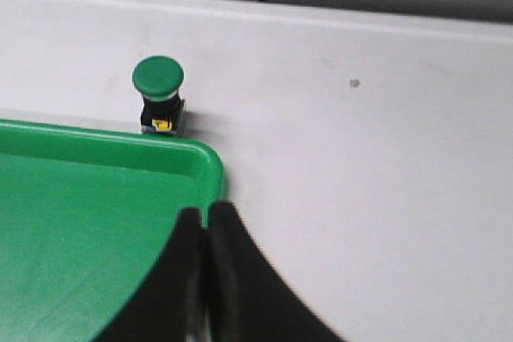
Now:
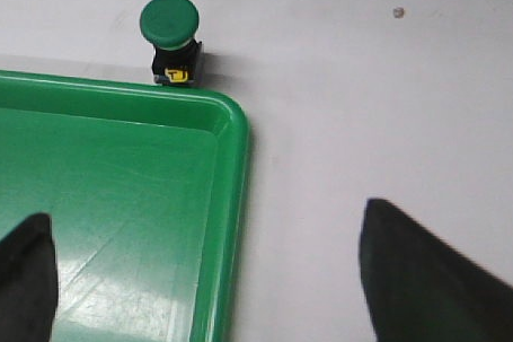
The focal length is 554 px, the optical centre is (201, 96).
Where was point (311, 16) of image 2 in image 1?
[280, 83]
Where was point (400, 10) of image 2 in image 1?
[356, 81]
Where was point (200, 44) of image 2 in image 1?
[183, 101]
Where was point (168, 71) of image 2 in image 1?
[155, 121]
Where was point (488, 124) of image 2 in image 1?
[432, 177]
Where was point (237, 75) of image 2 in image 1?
[214, 130]
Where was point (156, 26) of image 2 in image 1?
[146, 79]
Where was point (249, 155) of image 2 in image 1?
[224, 198]
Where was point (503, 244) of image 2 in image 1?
[448, 280]
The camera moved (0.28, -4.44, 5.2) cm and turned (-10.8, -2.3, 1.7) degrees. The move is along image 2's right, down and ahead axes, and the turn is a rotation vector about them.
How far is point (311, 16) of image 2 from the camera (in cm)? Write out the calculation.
In image 1: (280, 83)
Lens distortion: small
Without the rotation = (280, 83) rotated by (10.8, 2.3, -1.7) degrees = (303, -26)
Shift in y = -26 − 16 = -42 px
Pixels from centre = -26 − 96 = -122 px
Depth = (focal length × move down − pixels from centre × move ahead) / shift = (554 × (-4.44) − (-122) × 5.2) / (-42) = (-2459.76 − (-634.4)) / (-42) = -1825.36 / (-42) = 43.5 cm
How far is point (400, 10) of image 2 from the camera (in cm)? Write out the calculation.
In image 1: (356, 81)
Lens distortion: small
Without the rotation = (356, 81) rotated by (10.8, 2.3, -1.7) degrees = (382, -31)
Shift in y = -31 − 10 = -41 px
Pixels from centre = -31 − 96 = -127 px
Depth = (focal length × move down − pixels from centre × move ahead) / shift = (554 × (-4.44) − (-127) × 5.2) / (-41) = (-2459.76 − (-660.4)) / (-41) = -1799.36 / (-41) = 43.9 cm
